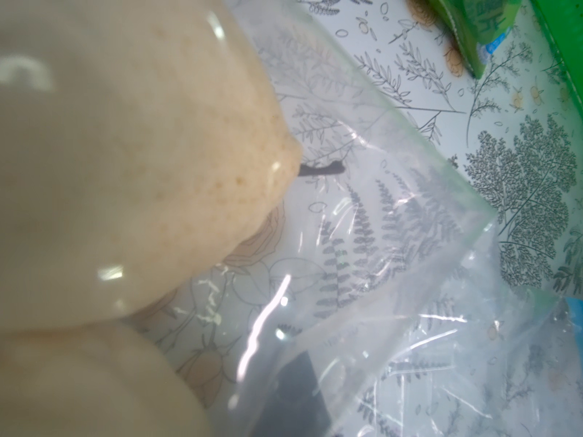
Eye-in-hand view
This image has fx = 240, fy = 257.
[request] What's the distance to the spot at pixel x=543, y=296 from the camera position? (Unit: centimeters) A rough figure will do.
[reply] 17
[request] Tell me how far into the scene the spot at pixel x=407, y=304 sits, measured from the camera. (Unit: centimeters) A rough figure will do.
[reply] 12
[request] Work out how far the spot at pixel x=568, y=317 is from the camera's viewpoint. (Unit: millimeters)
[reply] 176
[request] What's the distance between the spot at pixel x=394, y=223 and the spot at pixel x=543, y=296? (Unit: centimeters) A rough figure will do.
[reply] 13
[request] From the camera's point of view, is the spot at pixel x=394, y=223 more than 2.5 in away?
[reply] Yep
